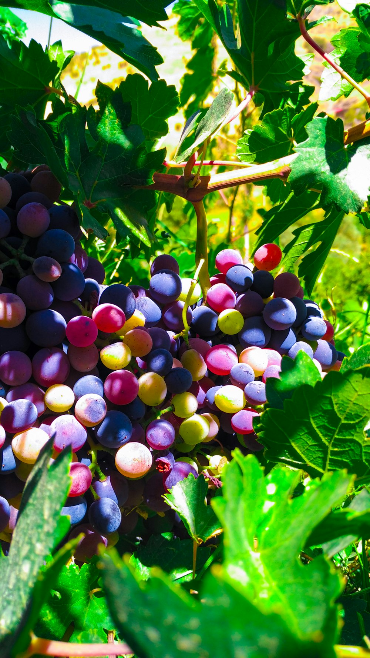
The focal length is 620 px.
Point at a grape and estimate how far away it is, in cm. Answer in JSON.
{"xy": [114, 430], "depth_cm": 24.8}
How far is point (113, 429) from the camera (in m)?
0.248
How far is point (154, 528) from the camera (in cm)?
28.2
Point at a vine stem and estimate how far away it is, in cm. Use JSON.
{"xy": [202, 248], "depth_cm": 32.5}
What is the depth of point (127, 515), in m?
0.276
